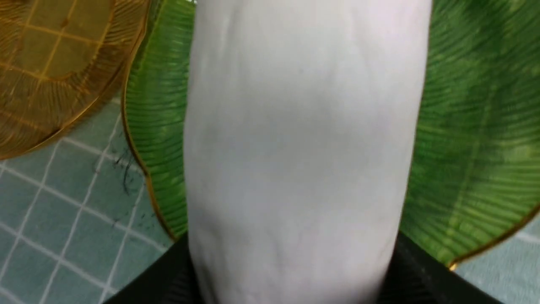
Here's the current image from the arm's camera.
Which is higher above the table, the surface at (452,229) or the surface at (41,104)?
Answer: surface at (452,229)
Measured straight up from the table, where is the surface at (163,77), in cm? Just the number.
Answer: 2.4
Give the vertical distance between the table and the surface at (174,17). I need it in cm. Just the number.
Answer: 2.9
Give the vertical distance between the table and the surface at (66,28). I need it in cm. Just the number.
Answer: 0.0
